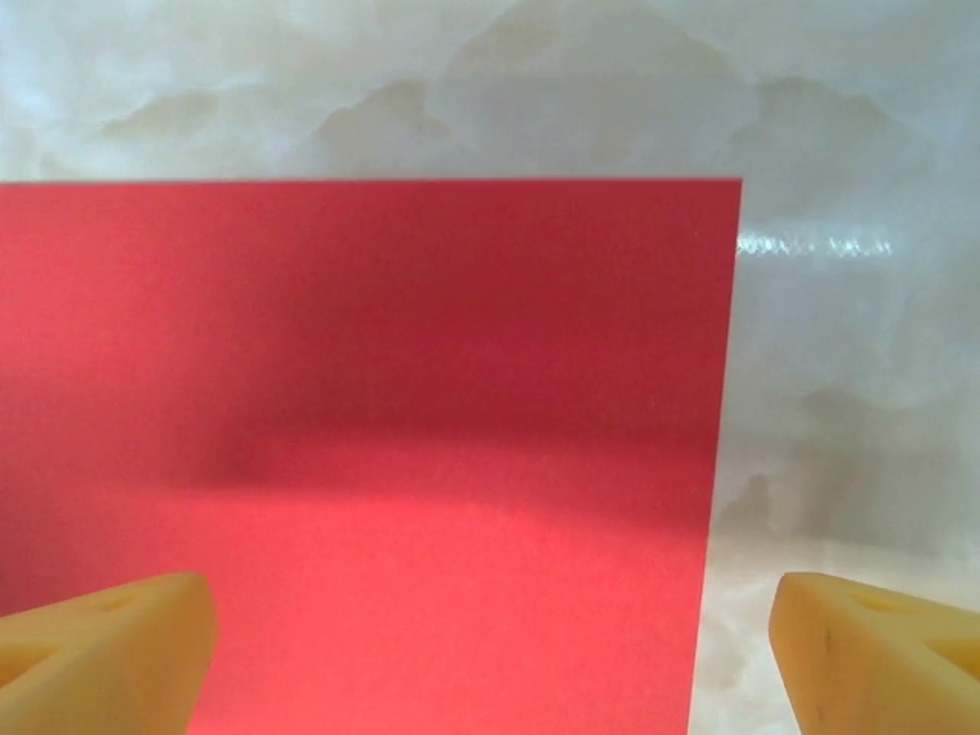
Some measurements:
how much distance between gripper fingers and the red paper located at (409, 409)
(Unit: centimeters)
roughly 3.7cm

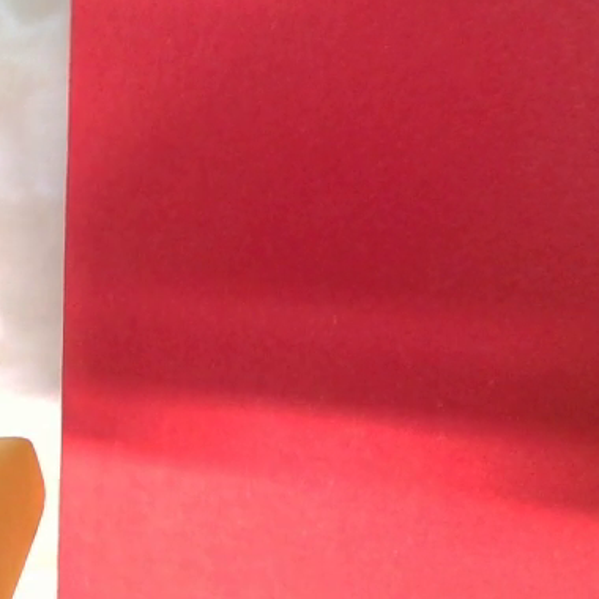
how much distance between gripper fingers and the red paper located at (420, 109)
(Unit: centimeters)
roughly 5.4cm

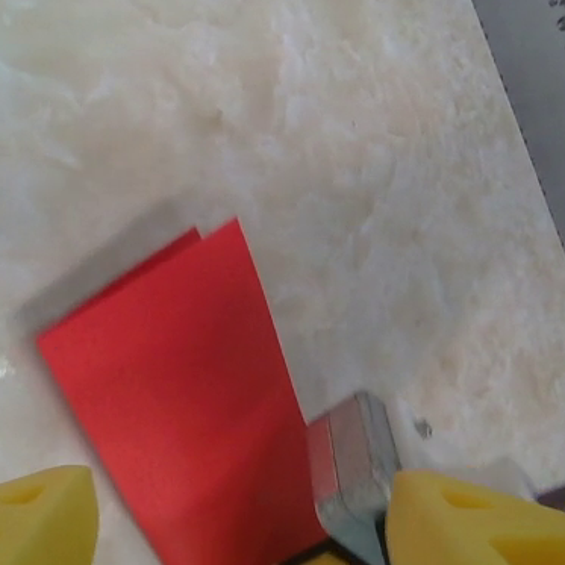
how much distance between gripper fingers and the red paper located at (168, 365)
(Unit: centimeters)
roughly 14.0cm

